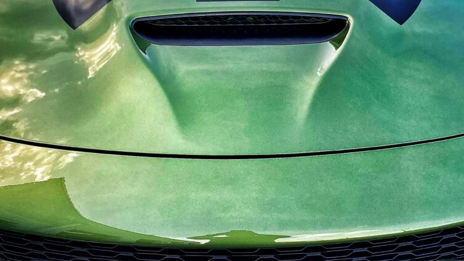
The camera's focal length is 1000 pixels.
Tell me the actual length of the hood scoop located at (x=240, y=30). Report lengths in feet. Tell me briefly.
Answer:
1.5 feet.
From this vantage point, how far off is the hood scoop located at (x=240, y=30)? Report lengths in feet. Tell me briefly.
Answer:
7.3 feet.
